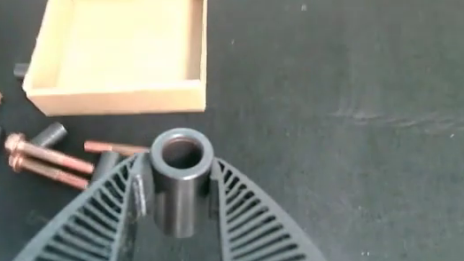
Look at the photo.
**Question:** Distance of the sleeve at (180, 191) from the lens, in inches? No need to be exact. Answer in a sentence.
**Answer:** The sleeve at (180, 191) has a depth from the camera of 5 in.

